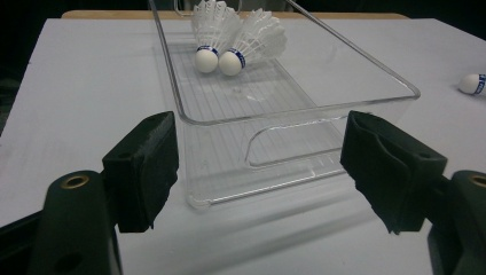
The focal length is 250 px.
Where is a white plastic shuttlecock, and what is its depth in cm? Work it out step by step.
Location: (260, 40)
Endpoints: (236, 35), (270, 58)
Span in pixels = √((270 − 236)² + (58 − 35)²) = 41 px
Physical span ≈ 4.8 cm
Distance = focal length × physical span / span in pixels = 250 × 4.8 / 41 = 29.3 cm
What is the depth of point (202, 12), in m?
0.28
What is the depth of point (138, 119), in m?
0.22
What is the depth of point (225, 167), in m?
0.14
